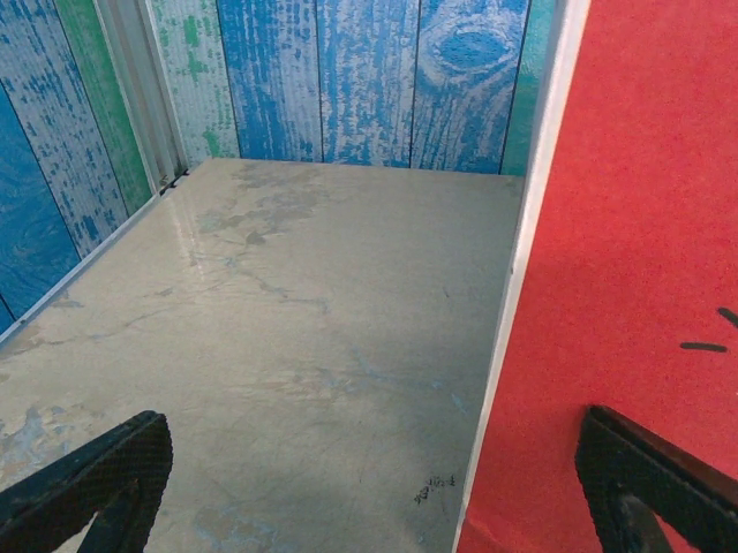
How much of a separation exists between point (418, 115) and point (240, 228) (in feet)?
0.701

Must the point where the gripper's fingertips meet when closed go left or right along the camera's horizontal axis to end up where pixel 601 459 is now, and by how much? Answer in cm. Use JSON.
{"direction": "right", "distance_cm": 4.4}

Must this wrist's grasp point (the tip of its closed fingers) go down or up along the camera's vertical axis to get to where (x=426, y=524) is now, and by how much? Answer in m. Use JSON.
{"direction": "down", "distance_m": 0.071}

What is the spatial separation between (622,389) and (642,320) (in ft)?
0.057

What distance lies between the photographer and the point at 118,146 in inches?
17.16

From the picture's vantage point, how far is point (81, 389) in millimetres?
241

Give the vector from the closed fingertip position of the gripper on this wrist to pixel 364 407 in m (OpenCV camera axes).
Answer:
(-0.004, 0.034, 0.138)

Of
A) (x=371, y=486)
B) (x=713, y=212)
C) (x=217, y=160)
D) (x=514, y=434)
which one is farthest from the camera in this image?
(x=217, y=160)

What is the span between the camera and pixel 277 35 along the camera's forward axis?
0.427 meters

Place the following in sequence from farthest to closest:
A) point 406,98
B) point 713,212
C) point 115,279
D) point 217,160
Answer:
point 217,160
point 406,98
point 115,279
point 713,212

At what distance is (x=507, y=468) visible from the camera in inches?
4.49

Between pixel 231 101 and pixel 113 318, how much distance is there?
280 millimetres

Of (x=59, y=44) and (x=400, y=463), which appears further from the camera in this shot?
(x=59, y=44)

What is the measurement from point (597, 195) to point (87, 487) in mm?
93

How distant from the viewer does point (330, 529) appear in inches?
7.34

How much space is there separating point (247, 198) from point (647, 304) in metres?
0.381

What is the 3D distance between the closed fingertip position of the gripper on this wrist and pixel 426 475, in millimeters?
126

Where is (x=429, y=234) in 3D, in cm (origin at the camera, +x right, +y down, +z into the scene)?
(4.7, -3.4, 36.3)

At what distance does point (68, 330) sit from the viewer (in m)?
0.278

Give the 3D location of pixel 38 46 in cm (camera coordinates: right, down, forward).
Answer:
(-25.5, -17.7, 34.1)

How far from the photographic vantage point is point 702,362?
0.079 meters

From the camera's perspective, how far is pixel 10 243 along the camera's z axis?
1.082 feet

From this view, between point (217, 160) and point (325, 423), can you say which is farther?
point (217, 160)

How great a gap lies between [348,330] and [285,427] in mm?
75

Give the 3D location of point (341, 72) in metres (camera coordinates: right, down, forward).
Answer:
(-0.029, -0.201, 0.439)

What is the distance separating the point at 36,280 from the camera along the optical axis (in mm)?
358

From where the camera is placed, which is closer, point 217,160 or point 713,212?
point 713,212
